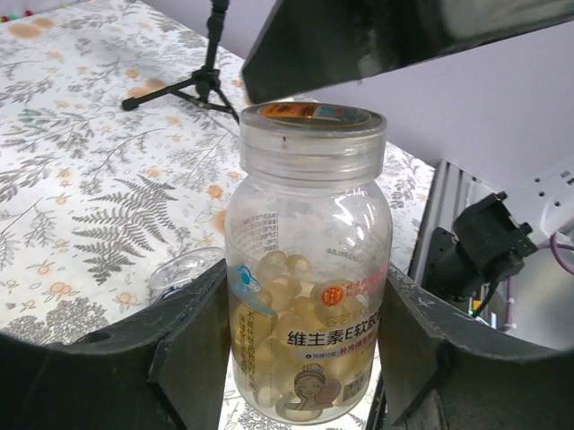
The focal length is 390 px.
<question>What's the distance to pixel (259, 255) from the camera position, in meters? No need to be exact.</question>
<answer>Approx. 0.10 meters.</answer>
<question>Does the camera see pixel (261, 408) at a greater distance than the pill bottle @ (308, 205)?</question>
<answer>Yes.</answer>
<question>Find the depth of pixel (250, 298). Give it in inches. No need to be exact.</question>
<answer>Approx. 4 inches.</answer>
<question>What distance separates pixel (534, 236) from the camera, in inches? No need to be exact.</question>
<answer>Approx. 16 inches.</answer>
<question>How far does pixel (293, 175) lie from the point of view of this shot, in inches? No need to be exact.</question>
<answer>Approx. 4 inches.</answer>
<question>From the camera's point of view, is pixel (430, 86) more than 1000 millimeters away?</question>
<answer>No.</answer>
